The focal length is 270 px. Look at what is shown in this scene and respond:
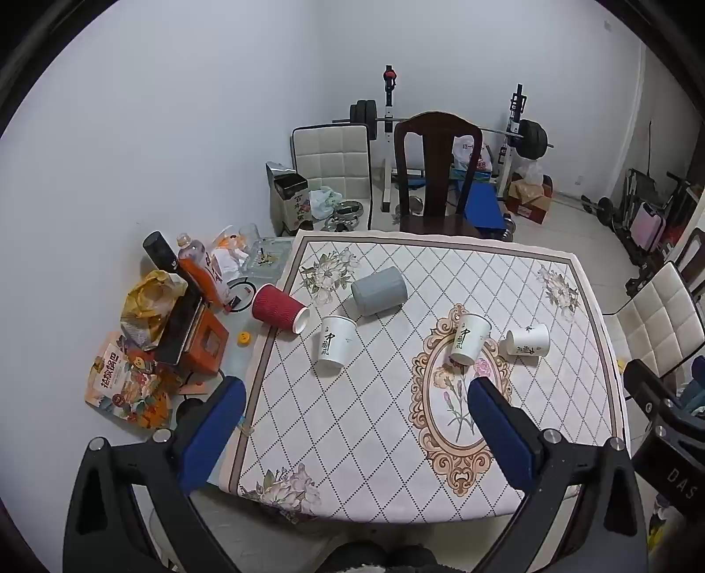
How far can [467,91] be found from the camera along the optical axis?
5.048ft

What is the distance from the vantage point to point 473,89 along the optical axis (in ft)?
4.945

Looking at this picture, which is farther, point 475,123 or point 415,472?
point 475,123

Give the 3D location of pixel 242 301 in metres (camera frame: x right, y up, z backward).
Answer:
(-0.292, -0.007, -0.664)

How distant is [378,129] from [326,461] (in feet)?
7.277

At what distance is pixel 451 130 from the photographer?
1003 mm

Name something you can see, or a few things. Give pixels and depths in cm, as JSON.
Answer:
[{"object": "red ribbed cup", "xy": [280, 307], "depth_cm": 55.3}, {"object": "grey cup", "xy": [379, 291], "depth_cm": 55.4}, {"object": "bottle", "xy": [194, 265], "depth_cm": 52.6}, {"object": "patterned tablecloth", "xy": [353, 423], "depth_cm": 46.6}, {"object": "dark wooden chair", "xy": [434, 172], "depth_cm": 115.3}]

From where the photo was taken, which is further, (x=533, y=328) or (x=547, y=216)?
(x=547, y=216)

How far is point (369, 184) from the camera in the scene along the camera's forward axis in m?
1.362

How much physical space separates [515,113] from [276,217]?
74.61 inches

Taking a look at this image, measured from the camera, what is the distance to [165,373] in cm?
48.7

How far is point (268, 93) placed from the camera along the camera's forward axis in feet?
2.954

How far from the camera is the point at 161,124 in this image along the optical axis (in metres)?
0.439

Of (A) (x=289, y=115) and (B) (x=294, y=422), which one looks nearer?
(B) (x=294, y=422)

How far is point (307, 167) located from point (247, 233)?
0.781m

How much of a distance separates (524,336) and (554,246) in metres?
1.830

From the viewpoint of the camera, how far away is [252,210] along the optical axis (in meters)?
0.996

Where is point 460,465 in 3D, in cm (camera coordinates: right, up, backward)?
(19.1, -30.1, -39.6)
